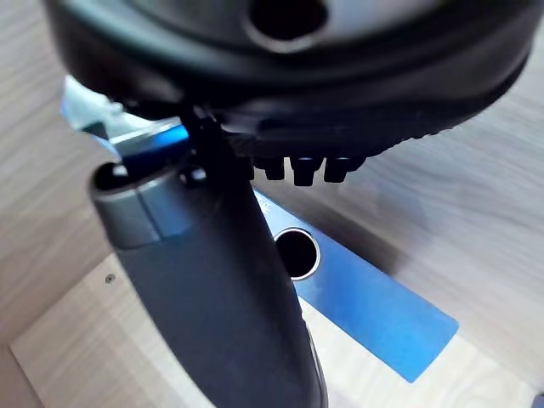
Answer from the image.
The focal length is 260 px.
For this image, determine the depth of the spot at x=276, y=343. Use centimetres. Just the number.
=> 6.7
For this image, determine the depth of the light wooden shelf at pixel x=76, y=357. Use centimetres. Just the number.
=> 32.8
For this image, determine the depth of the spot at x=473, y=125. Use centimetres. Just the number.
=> 15.9
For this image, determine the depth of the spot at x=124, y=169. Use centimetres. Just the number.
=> 5.4
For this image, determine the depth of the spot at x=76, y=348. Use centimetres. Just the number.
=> 33.1
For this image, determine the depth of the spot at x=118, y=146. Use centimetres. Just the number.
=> 5.1
